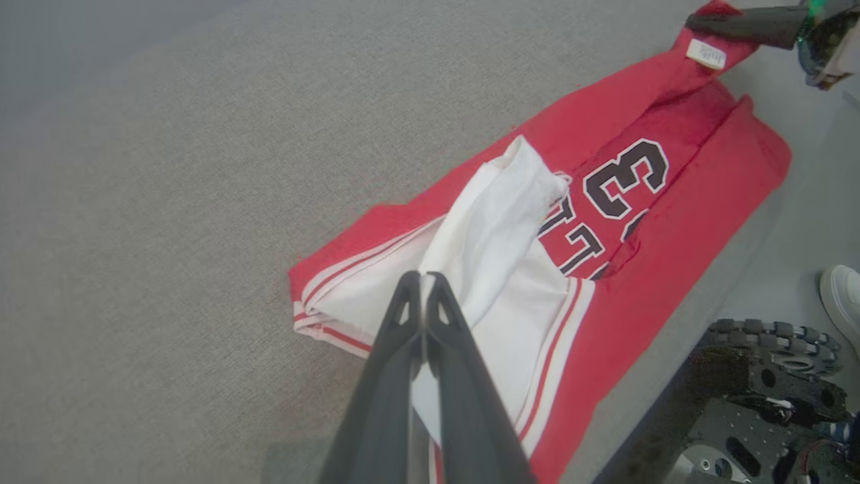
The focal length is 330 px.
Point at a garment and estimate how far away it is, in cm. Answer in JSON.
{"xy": [667, 156], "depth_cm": 25.7}
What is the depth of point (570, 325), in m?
0.21
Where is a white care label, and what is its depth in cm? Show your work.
Location: (706, 54)
Opposite edges: (689, 47), (725, 63)
Apparent size = √((725 - 689)² + (63 - 47)²) = 39 px
True size ≈ 3.2 cm
Distance = focal length × true size / apparent size = 330 × 3.2 / 39 = 27.1 cm
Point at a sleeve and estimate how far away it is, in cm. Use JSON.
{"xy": [736, 170], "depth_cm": 26.0}
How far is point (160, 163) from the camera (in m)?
0.22
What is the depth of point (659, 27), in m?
0.33
